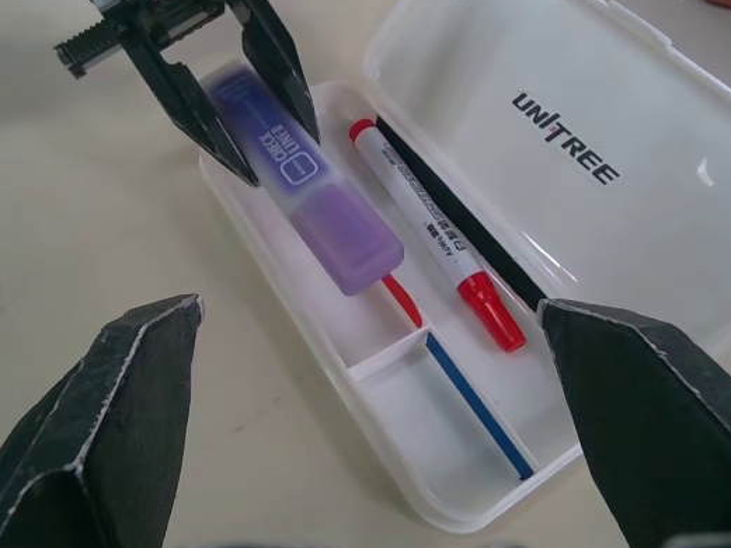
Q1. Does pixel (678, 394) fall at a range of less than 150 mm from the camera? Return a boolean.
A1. true

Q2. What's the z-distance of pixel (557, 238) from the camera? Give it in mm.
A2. approximately 226 mm

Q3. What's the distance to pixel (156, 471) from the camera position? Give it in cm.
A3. approximately 8 cm

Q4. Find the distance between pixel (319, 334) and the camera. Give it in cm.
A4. approximately 21 cm

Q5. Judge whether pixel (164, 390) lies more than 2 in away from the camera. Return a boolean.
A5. true

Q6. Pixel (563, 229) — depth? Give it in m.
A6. approximately 0.22 m

